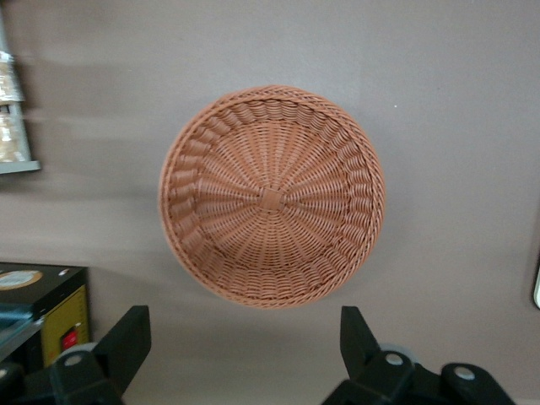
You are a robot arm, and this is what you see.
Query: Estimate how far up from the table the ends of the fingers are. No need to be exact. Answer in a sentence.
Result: The drop is 32 centimeters.
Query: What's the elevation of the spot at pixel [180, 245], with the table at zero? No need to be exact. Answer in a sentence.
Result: Its height is 5 centimeters.
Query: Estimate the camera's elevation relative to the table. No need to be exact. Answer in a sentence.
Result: The camera is at 47 centimeters.
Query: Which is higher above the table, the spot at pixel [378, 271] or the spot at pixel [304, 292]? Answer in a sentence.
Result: The spot at pixel [304, 292] is higher.
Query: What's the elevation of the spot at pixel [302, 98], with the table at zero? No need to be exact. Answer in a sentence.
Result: It's 6 centimeters up.
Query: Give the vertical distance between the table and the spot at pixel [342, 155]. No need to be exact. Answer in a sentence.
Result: It's 2 centimeters up.
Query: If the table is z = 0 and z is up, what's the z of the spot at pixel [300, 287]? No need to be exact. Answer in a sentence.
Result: It's 4 centimeters up.
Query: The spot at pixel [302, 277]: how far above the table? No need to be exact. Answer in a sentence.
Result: Its height is 3 centimeters.
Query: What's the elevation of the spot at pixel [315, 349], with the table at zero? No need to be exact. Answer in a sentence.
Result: It's 0 centimeters up.
